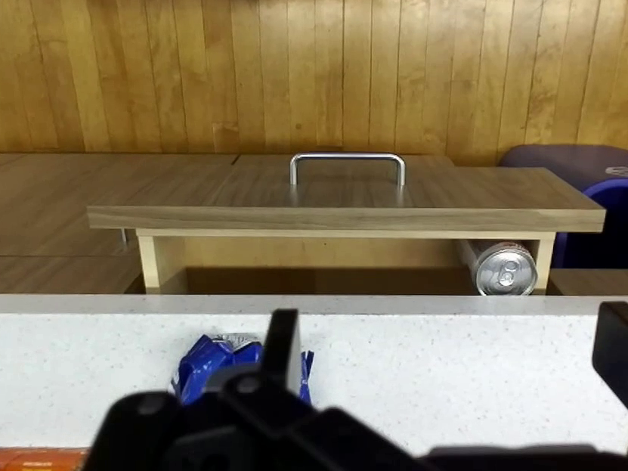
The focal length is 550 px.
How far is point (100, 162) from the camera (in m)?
1.056
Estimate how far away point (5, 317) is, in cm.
43.8
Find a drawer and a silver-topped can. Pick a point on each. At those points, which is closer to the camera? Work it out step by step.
Drawer: pixel (4, 274), depth ≈ 57.9 cm
Silver-topped can: pixel (499, 261), depth ≈ 48.4 cm
Comparison: 48.4 < 57.9
Closer to the camera: silver-topped can
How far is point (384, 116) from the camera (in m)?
1.183
